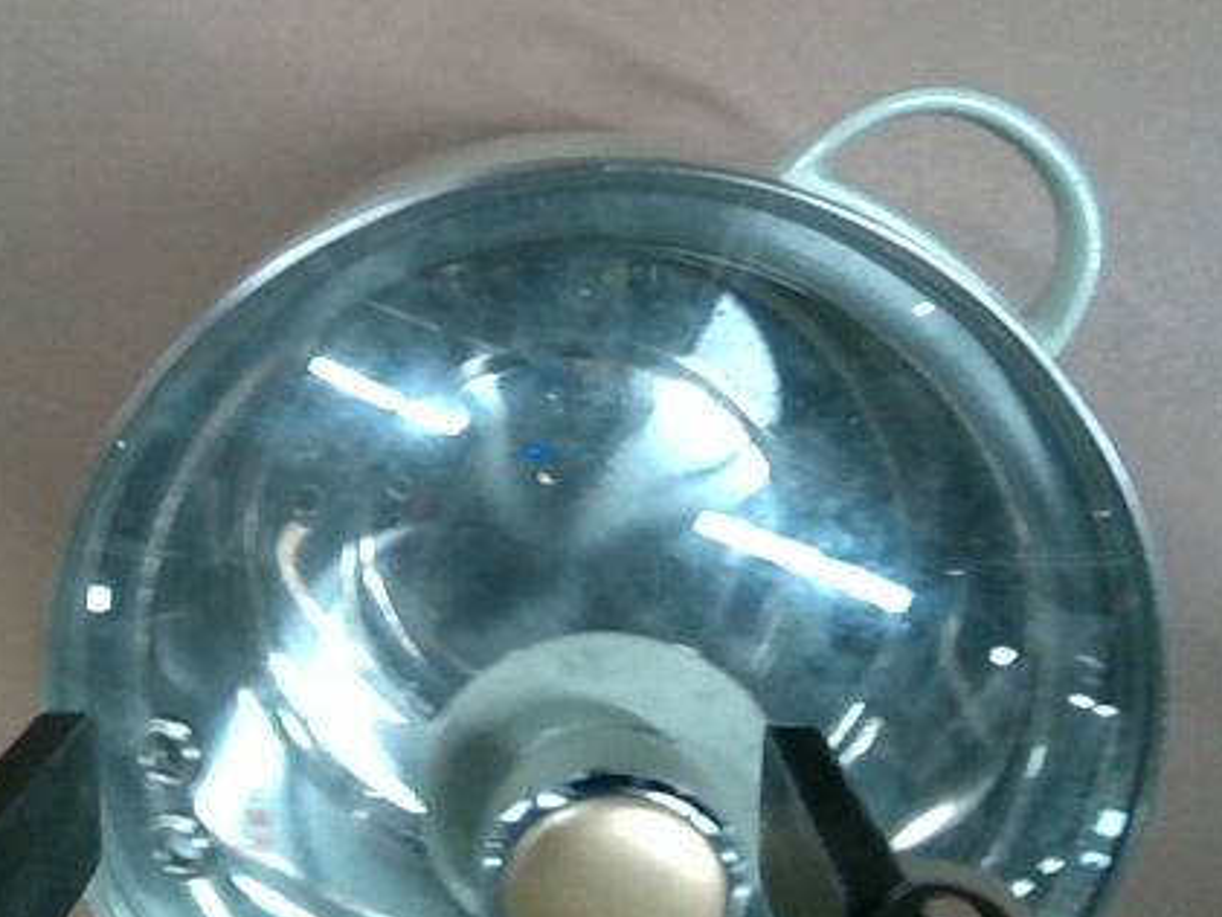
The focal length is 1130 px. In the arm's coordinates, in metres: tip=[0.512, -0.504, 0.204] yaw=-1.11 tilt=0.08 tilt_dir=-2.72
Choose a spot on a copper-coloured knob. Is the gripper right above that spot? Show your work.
Copper-coloured knob: at (616, 892)
Going straight down, the gripper lands at: (473, 442)
Offset right in the picture ≈ 0.029 m
Offset up in the picture ≈ -0.030 m
Picture right, in the arm's axes = (cos(yaw), sin(yaw)) = (cos(-1.11), sin(-1.11)) = (0.445, -0.896)
Picture up, in the arm's axes = (-sin(yaw), cos(yaw)) = (0.896, 0.445)
Move = offset right * picture right + offset up * picture up = 0.029 * (0.445, -0.896) + (-0.030) * (0.896, 0.445) = (-0.014, -0.039) m
Goal = tip + move = (0.512, -0.504) + (-0.014, -0.039) = (0.498, -0.543) m
Distance to move = sqrt((-0.014)^2 + (-0.039)^2) = 0.041 m
Lined up (within 0.02 m)? 0.041 >= 0.02, so no
